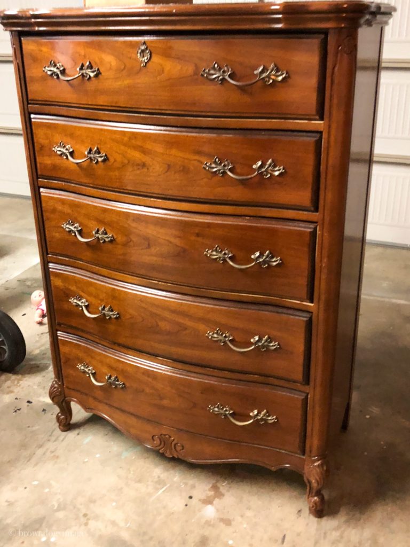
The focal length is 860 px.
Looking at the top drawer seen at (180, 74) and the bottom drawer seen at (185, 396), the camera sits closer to the top drawer.
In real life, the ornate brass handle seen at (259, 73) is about 0.7 ft long.
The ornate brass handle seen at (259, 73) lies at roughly 6.7 ft from the camera.
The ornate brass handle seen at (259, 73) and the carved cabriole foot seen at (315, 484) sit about 3.7 ft from each other.
